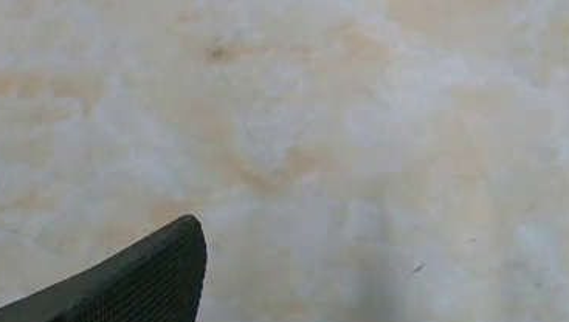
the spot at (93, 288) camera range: 10.5 cm
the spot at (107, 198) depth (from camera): 26.8 cm
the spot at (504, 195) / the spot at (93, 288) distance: 18.3 cm
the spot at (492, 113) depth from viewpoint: 26.2 cm
